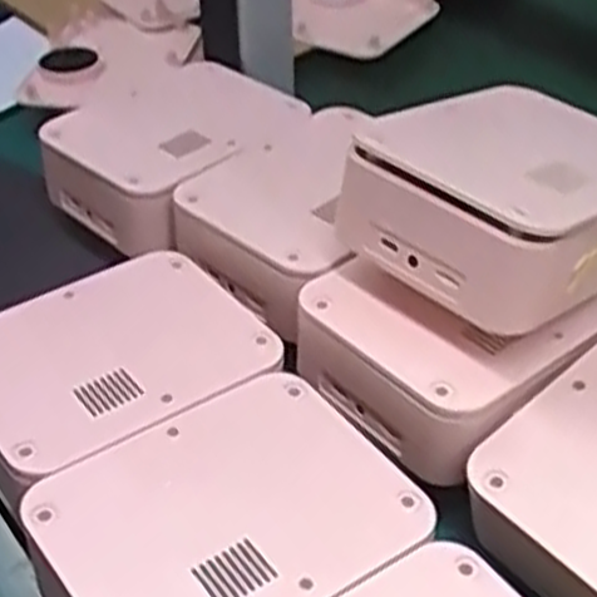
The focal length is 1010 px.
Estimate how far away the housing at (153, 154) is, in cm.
55.8
